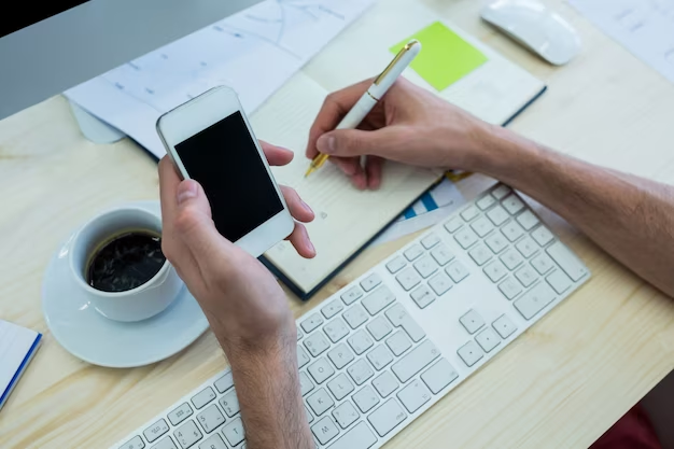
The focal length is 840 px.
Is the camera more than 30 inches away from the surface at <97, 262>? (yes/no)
No.

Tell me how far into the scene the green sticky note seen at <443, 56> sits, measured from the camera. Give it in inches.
32 inches.

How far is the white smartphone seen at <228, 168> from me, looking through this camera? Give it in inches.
24 inches.

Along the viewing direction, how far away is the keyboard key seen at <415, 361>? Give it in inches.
25 inches.

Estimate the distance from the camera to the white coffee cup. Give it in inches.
23 inches.

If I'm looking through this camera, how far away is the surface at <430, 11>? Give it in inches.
34 inches.

